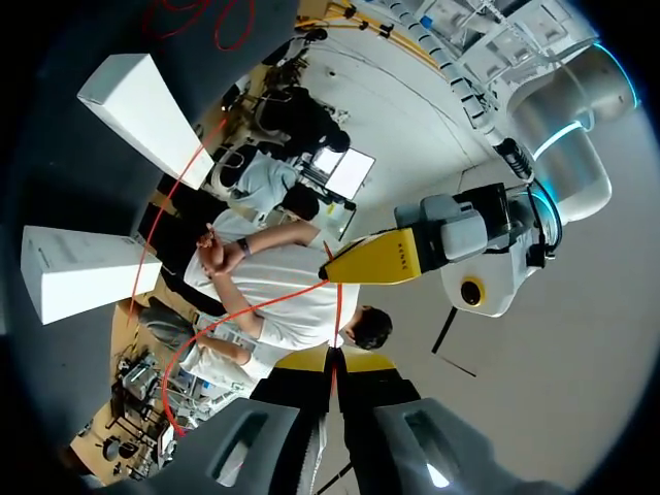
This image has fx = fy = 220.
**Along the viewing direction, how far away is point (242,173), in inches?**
43.1

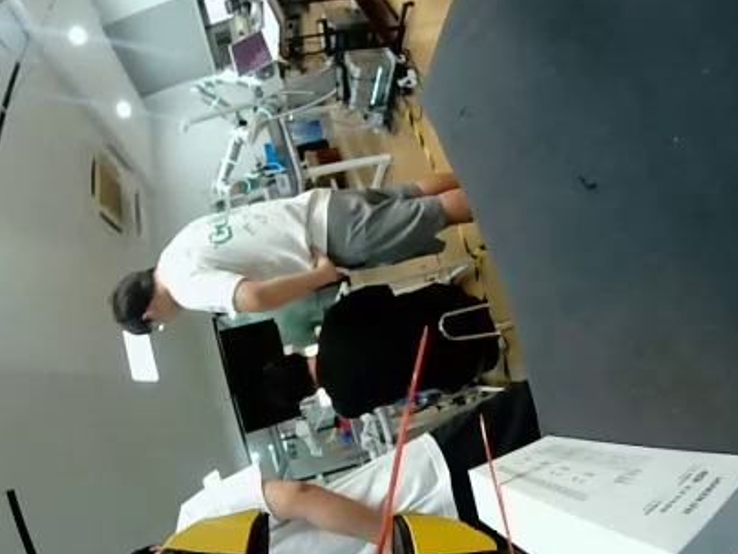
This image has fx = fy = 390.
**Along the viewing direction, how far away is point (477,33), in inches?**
13.2

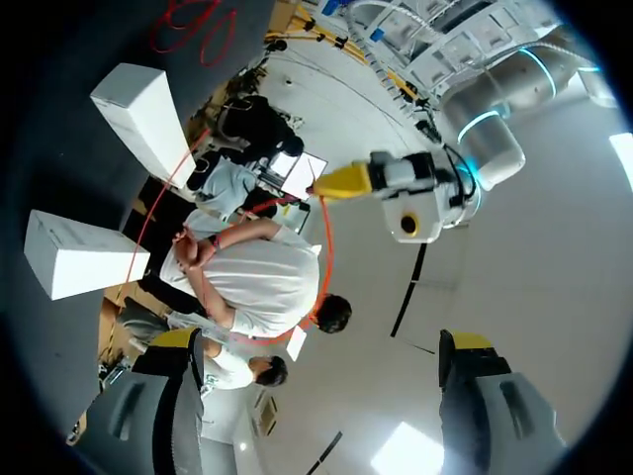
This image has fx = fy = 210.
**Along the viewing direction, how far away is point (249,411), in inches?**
134.2

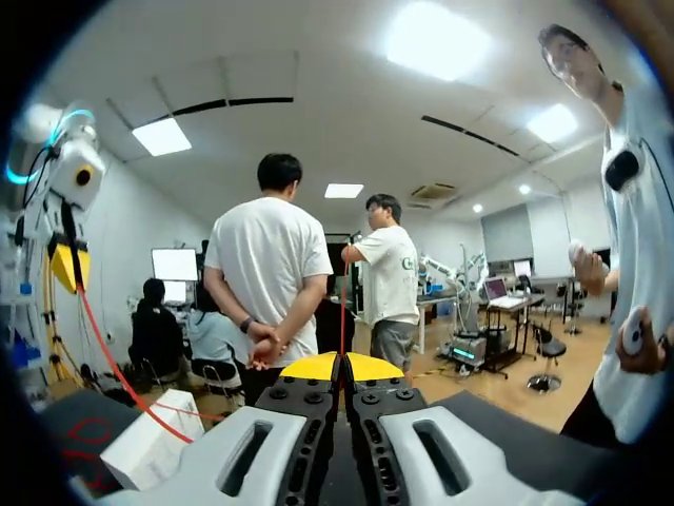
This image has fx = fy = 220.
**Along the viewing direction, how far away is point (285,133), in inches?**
80.3

